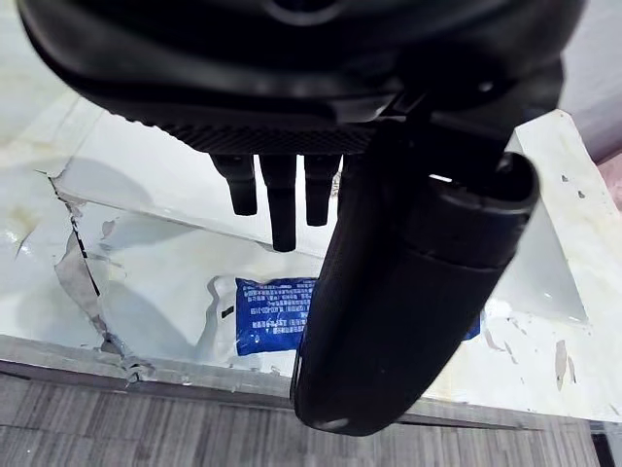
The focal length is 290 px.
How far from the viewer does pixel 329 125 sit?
5.6 cm

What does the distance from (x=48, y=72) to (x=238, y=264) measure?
0.22 meters

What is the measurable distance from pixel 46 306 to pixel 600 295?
1.648 feet

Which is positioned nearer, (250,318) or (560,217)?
(250,318)

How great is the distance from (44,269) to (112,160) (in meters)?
0.09

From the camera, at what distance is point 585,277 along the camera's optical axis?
349 millimetres

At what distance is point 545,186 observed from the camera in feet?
1.41

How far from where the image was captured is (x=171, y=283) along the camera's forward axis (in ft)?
0.59

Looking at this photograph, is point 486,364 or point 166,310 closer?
point 166,310

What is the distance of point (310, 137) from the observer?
67 millimetres

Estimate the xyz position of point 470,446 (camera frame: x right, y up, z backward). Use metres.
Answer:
(0.548, -0.746, -1.125)

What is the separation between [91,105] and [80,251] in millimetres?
132

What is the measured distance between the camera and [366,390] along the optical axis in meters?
0.07

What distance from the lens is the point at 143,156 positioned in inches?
8.89

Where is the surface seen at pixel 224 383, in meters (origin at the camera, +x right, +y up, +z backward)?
(-0.065, -0.086, -0.188)

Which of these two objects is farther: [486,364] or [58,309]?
[486,364]

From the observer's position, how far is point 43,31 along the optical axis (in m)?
0.04

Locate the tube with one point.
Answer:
(271, 318)
